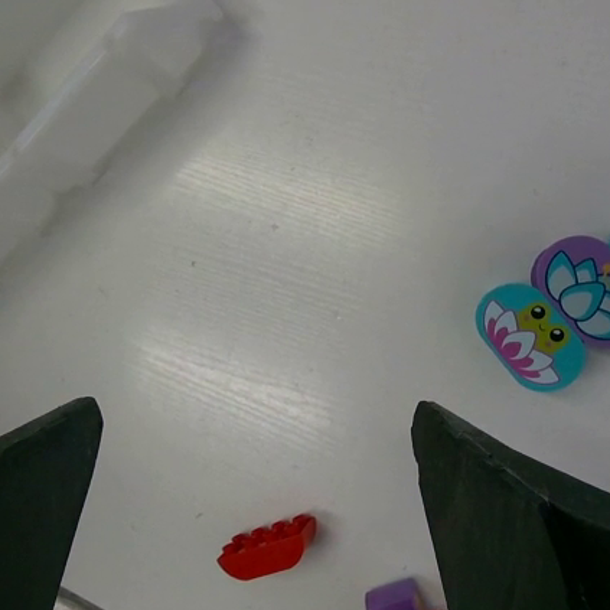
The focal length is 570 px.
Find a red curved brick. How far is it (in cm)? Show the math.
Pixel: (266, 548)
Edge pixels: (220, 566), (314, 534)
Apparent size = √((314 - 220)² + (566 - 534)²) = 99 px
Actual size ≈ 6.5 cm
Distance = focal length × actual size / apparent size = 570 × 6.5 / 99 = 37.4 cm
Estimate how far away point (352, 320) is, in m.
0.36
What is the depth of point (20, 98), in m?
0.43
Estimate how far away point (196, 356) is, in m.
0.40
